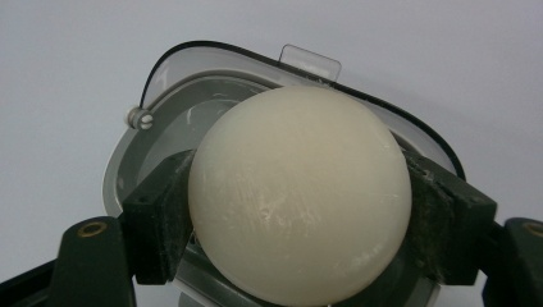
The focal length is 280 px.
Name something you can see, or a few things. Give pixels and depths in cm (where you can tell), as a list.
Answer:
- cream-white ball (299, 211)
- oval grey dish (159, 120): 12.2 cm

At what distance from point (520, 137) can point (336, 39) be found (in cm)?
10.5

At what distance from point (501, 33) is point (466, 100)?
0.140ft

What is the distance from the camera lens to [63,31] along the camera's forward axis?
0.205 meters

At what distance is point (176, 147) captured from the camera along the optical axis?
12.5 cm

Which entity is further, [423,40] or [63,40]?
[63,40]

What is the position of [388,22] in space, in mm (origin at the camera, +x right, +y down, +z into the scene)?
(68, -75, 159)

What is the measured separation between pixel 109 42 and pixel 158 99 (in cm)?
11.3

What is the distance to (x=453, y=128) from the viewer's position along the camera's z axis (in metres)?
0.139

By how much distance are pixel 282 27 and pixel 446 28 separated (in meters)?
0.092

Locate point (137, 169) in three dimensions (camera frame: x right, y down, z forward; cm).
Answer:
(-5.6, 0.7, 11.6)

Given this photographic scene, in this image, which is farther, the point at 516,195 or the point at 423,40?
the point at 423,40

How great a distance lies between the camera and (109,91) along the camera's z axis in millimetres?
183

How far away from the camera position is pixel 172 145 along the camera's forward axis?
12.5 centimetres

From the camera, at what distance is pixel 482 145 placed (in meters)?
0.134

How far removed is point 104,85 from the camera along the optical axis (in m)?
0.185

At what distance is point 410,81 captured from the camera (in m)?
0.148

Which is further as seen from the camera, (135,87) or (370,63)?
(135,87)
